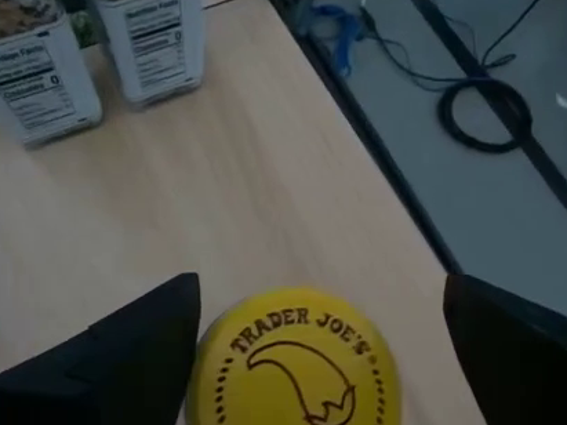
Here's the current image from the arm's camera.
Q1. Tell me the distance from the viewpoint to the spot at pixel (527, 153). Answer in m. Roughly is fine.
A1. 1.4 m or so.

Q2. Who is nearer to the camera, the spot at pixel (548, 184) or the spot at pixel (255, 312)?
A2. That would be the spot at pixel (255, 312).

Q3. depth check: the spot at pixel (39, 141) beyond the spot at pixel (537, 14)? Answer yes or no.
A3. No.

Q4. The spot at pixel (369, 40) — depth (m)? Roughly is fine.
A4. 1.5 m from the camera.

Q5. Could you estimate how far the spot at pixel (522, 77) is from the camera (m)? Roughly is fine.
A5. I'd say 1.5 m.

